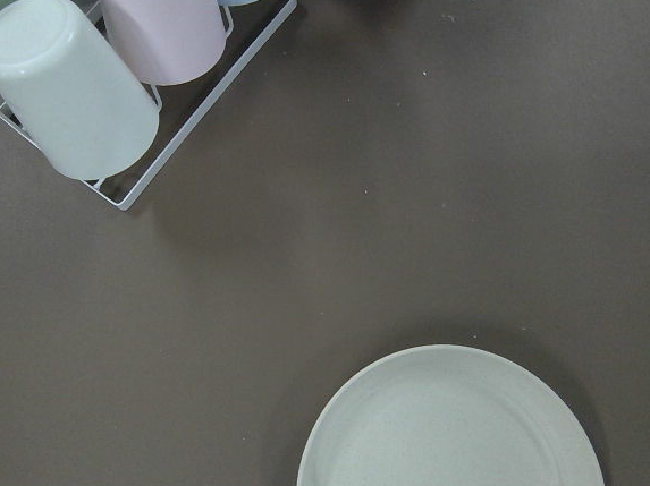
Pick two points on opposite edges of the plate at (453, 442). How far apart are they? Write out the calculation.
Physical span ≈ 18.4 cm
Edges: (311, 432), (585, 432)
Span in pixels = 585 - 311 = 274 px
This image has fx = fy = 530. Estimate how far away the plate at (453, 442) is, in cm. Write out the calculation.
Distance from the camera = focal length × physical span / span in pixels = 530 × 18.4 / 274 = 35.6 cm
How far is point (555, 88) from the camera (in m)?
0.419
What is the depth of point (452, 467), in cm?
36.4
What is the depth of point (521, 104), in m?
0.417
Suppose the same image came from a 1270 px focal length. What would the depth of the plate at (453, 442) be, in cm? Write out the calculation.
Distance from the camera = focal length × physical span / span in pixels = 1270 × 18.4 / 274 = 85.3 cm
